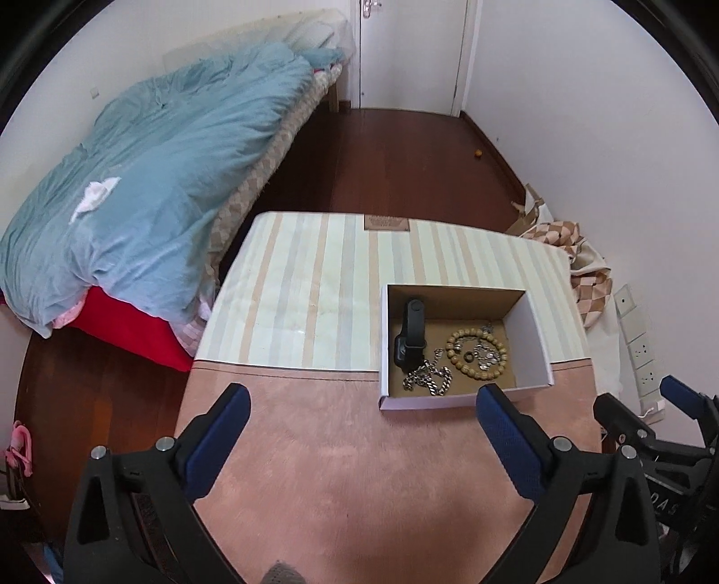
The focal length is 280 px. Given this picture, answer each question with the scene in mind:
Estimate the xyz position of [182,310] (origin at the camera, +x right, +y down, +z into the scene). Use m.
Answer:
(-0.272, 0.008, 0.357)

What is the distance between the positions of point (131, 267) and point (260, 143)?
15.88 inches

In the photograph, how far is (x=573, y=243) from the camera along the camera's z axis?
2.222ft

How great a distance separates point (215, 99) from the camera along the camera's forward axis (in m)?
0.555

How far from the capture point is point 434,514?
0.724 ft

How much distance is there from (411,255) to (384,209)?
2.633ft

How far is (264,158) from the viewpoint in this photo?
58.1 centimetres

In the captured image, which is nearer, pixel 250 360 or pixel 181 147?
pixel 250 360

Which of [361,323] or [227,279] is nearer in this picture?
[361,323]

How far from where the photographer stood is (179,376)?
0.725 m

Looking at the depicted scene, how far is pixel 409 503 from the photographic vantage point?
229 mm

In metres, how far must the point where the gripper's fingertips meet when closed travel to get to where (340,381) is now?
0.181

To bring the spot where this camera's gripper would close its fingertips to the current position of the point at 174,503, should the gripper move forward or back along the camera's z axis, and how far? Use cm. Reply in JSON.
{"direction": "back", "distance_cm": 8.9}

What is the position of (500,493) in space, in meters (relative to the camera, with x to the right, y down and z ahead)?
(0.157, 0.213, 0.226)

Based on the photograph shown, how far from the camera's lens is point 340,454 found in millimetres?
259

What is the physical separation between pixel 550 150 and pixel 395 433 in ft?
4.349

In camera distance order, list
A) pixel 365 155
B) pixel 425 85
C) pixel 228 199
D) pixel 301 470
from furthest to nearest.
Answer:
pixel 425 85
pixel 365 155
pixel 228 199
pixel 301 470

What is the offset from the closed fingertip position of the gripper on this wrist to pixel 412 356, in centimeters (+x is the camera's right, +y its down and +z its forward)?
(5.5, 2.1, 15.8)

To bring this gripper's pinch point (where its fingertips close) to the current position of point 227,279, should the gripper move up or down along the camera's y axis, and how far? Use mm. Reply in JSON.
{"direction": "up", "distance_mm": 72}

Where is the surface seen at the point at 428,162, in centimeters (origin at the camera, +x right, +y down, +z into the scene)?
(37.9, -80.0, 137.3)

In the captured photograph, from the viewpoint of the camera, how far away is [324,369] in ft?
1.018

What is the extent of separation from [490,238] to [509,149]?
132.7 centimetres

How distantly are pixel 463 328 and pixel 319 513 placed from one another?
11.02 inches

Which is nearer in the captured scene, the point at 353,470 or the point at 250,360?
the point at 353,470

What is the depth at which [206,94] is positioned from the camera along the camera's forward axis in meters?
0.810

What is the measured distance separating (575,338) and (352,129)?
1.842 m

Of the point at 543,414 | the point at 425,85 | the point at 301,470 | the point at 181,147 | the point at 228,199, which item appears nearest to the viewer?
the point at 301,470
